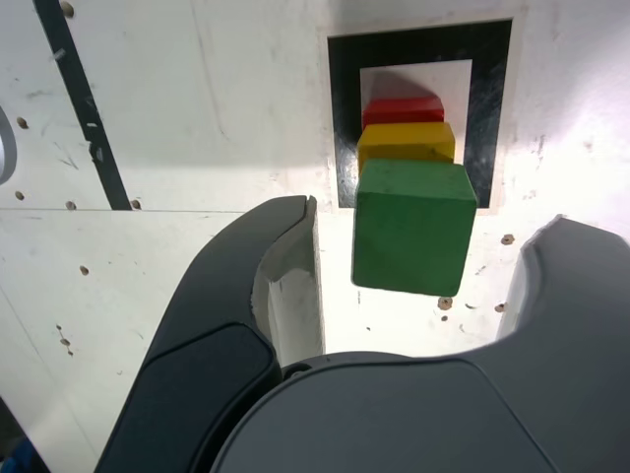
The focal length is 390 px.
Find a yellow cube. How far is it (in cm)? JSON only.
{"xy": [427, 142], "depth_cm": 15.7}
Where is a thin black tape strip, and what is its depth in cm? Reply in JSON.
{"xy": [57, 29], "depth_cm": 25.4}
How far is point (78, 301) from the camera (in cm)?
38.1
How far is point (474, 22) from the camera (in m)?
0.201
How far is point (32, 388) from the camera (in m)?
0.483
